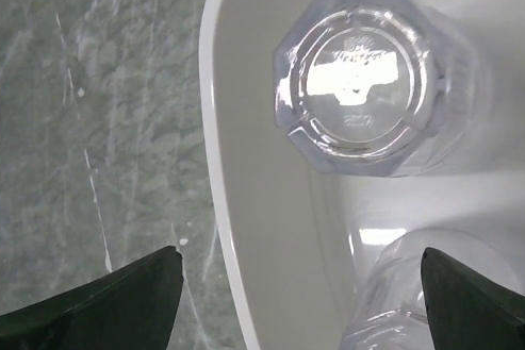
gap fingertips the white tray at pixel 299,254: 0.081 metres
